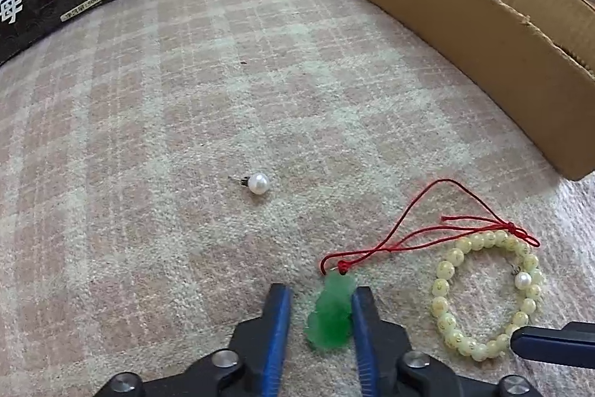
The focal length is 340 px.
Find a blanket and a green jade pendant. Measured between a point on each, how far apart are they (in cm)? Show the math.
Blanket: pixel (126, 193), depth ≈ 13.2 cm
Green jade pendant: pixel (329, 317), depth ≈ 11.6 cm
Difference in the image plane ≈ 10.0 cm
Depth difference = 13.2 - 11.6 = 1.6 cm
Straight-line distance = √(difference in the image plane² + depth difference²) = √(10.0² + 1.6²) = 10.1 cm
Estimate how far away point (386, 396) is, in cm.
7.1
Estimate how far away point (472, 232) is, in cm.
13.7
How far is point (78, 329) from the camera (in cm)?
10.4
